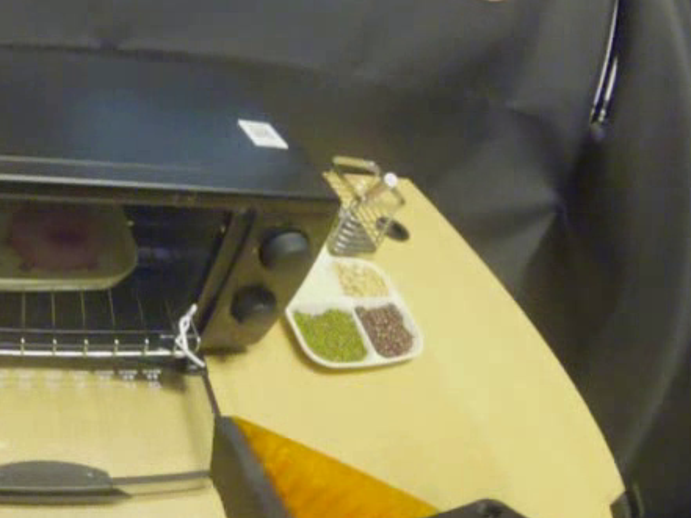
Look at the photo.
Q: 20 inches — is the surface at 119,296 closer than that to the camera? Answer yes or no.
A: Yes.
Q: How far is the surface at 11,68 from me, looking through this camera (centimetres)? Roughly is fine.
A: In this image, the depth of the surface at 11,68 is roughly 33 centimetres.
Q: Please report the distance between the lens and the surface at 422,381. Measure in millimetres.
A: Relative to the camera, the surface at 422,381 sits at a depth of 530 millimetres.
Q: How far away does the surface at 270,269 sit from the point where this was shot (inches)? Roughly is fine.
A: Seen from the camera, the surface at 270,269 lies at a depth of 14 inches.
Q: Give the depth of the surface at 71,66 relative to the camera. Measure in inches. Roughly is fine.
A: From the lens, the surface at 71,66 is about 15 inches away.
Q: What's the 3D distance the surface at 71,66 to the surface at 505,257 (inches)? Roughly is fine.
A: The surface at 505,257 lies at a distance from the surface at 71,66 of about 39 inches.
